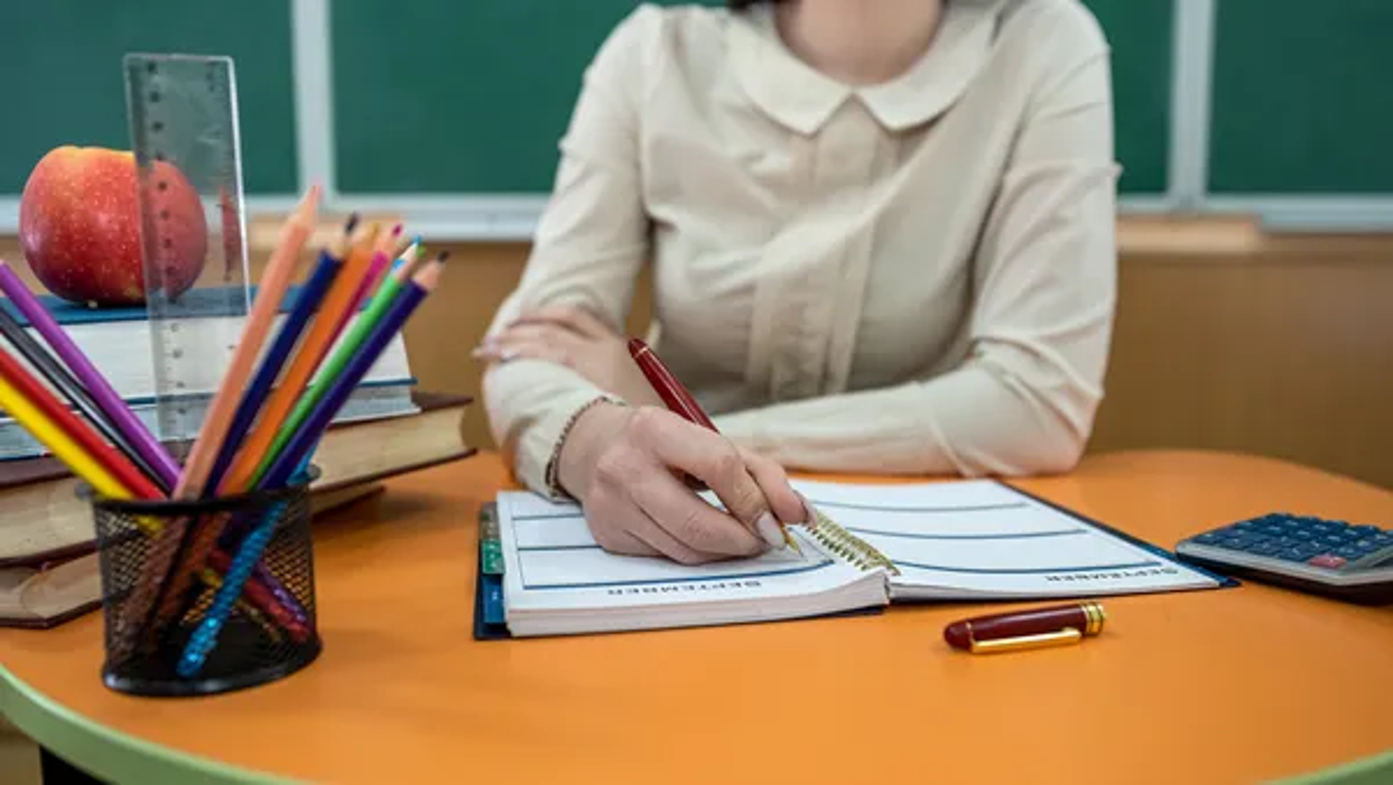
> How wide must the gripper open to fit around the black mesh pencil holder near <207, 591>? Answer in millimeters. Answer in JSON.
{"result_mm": 80}
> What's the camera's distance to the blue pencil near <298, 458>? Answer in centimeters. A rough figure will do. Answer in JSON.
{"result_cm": 71}
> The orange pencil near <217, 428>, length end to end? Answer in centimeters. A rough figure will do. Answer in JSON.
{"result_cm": 17}
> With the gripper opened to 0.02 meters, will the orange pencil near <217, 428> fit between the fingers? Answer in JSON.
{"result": true}
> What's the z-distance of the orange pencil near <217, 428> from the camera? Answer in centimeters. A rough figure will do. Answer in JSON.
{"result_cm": 68}
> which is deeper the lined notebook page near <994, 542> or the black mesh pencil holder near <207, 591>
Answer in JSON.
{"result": "lined notebook page"}
